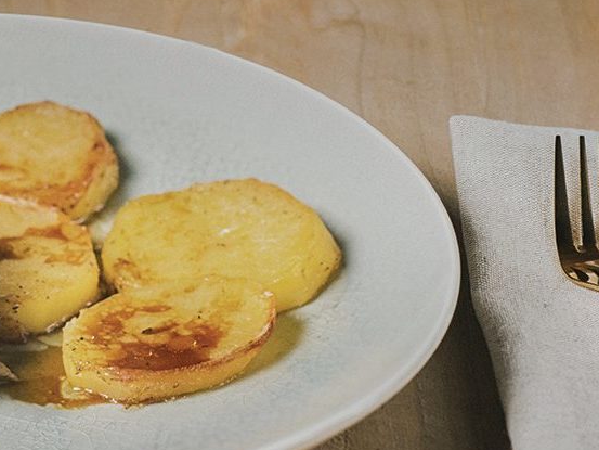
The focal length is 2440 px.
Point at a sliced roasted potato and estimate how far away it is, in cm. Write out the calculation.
Position in the image: (222, 239)
Opposite edges: (106, 236), (339, 251)
Size in pixels = √((339 − 106)² + (251 − 236)²) = 233 px
Real size ≈ 6.9 cm
Depth = focal length × real size / size in pixels = 2440 × 6.9 / 233 = 72.3 cm
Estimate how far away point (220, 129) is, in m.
0.790
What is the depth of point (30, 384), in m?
0.682
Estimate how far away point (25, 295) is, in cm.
69.7
